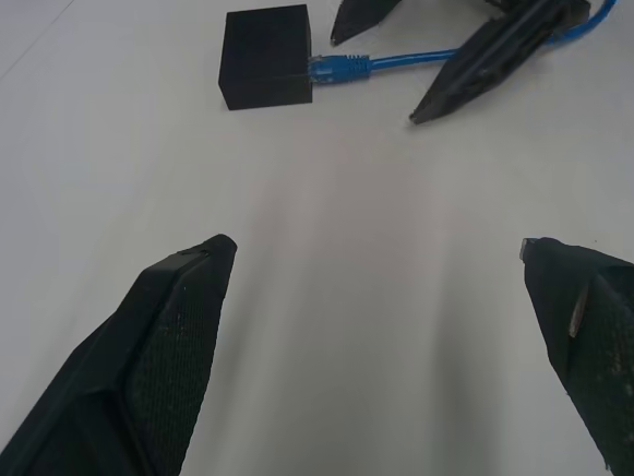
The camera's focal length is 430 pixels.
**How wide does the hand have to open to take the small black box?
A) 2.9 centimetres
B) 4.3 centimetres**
B

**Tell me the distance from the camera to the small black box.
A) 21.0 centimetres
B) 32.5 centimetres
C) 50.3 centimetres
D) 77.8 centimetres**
A

